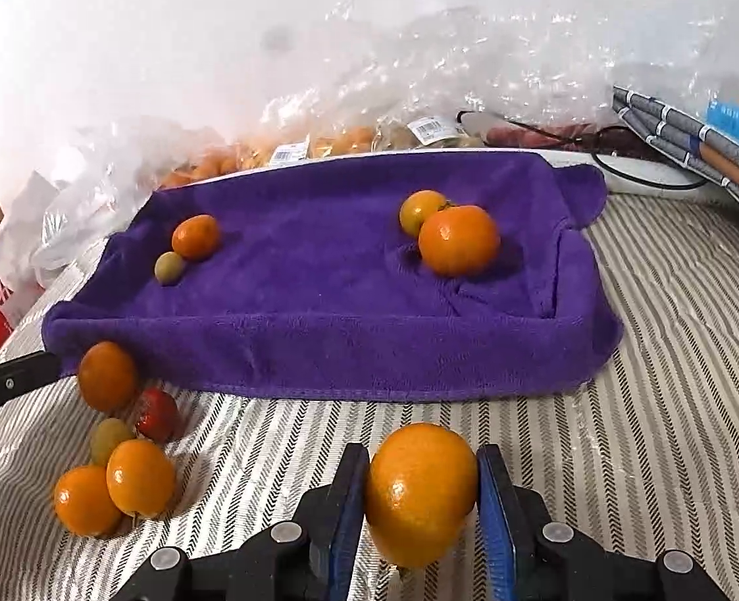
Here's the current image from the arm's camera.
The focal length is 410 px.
Does the surface at 185,346 fall at a range of less than 100 millimeters from the camera? Answer yes or no. No.
Seen from the camera, which is farther off, the surface at 535,244 or the surface at 682,428? Use a full sentence. Of the surface at 535,244 and the surface at 682,428, the more distant from the viewpoint is the surface at 535,244.
distance the surface at 535,244 and the surface at 469,27
Use a full sentence. Measured in 3D, the distance from the surface at 535,244 to the surface at 469,27 is 330 millimeters.
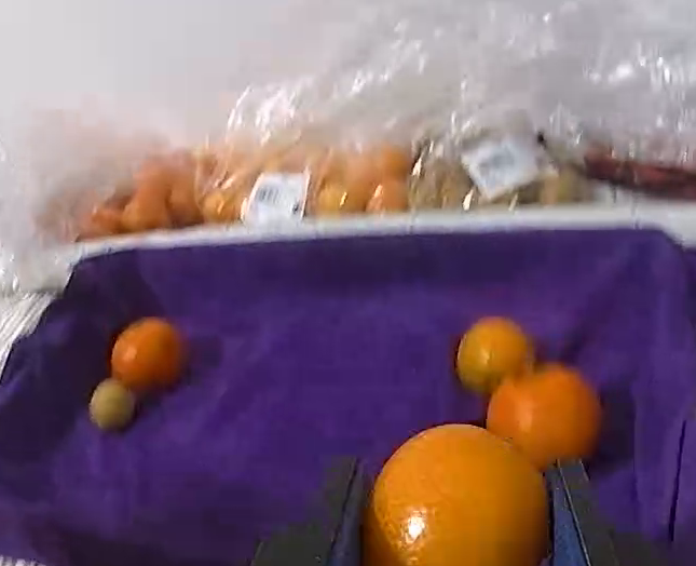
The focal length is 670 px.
Does the surface at 468,383 fall at a range of less than 100 millimeters from the camera? Answer yes or no. No.
Seen from the camera, which is farther off, the surface at 655,152 or the surface at 310,0? Use a full sentence. Of the surface at 655,152 and the surface at 310,0, the more distant from the viewpoint is the surface at 310,0.
distance the surface at 310,0 and the surface at 629,104
Use a full sentence. Measured in 3D, the distance from the surface at 310,0 to the surface at 629,104 is 253 millimeters.
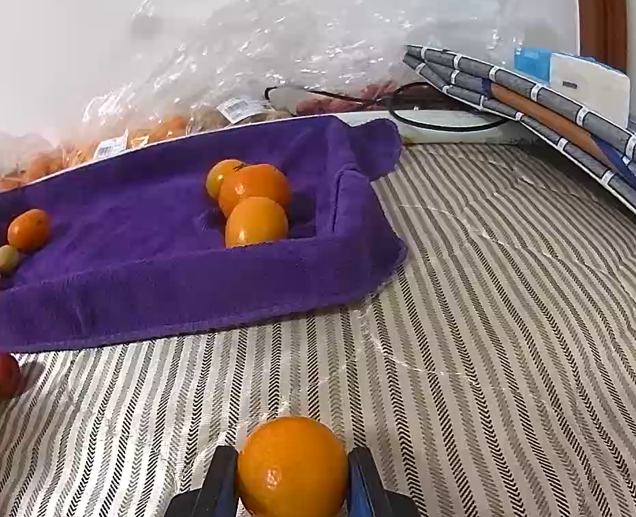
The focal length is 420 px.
Does the surface at 488,82 fall at a range of less than 600 millimeters from the camera? Answer yes or no. Yes.
Seen from the camera, which is farther off, the surface at 391,133 or the surface at 136,515? Use a full sentence. Of the surface at 391,133 and the surface at 136,515, the more distant from the viewpoint is the surface at 391,133.
distance the surface at 8,290 and the surface at 488,82
Use a full sentence. Measured in 3D, the distance from the surface at 8,290 to the surface at 488,82 is 374 millimeters.
